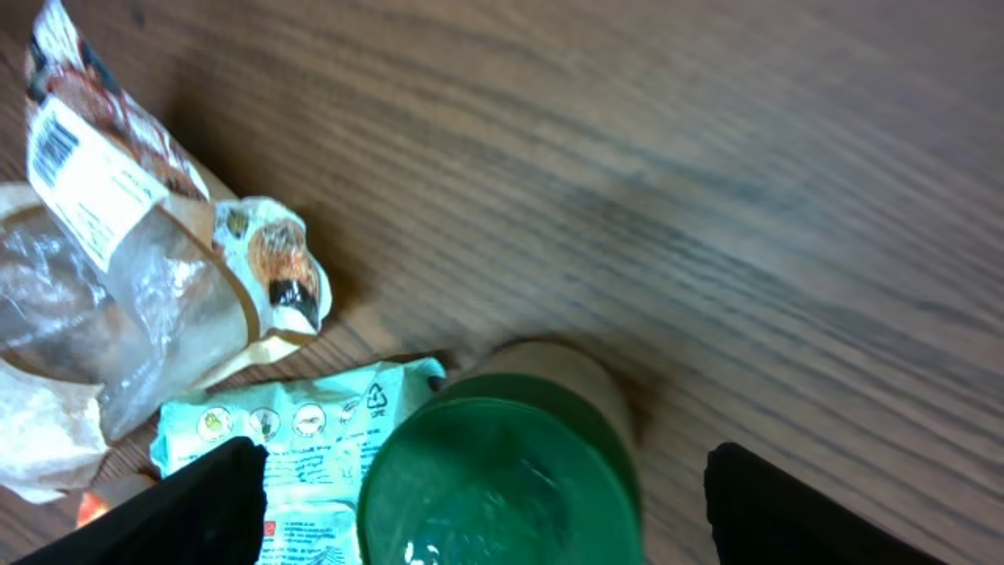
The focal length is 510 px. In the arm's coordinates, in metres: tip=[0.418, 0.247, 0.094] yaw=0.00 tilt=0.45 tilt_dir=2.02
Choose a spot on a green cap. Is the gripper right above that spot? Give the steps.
Green cap: at (501, 481)
Going straight down, the gripper lands at: (509, 443)
Error right in the picture ~ -0.001 m
Error up in the picture ~ -0.008 m
Picture right, in the arm's axes = (cos(yaw), sin(yaw)) = (cos(0.00), sin(0.00)) = (1.000, 0.000)
Picture up, in the arm's axes = (-sin(yaw), cos(yaw)) = (0.000, 1.000)
Move = error right * picture right + error up * picture up = -0.001 * (1.000, 0.000) + (-0.008) * (0.000, 1.000) = (-0.001, -0.008) m
Goal = tip + move = (0.418, 0.247) + (-0.001, -0.008) = (0.417, 0.239) m
Distance to move = sqrt((-0.001)**2 + (-0.008)**2) = 0.008 m
Lined up (within 0.02 m)? 0.008 < 0.02, so yes
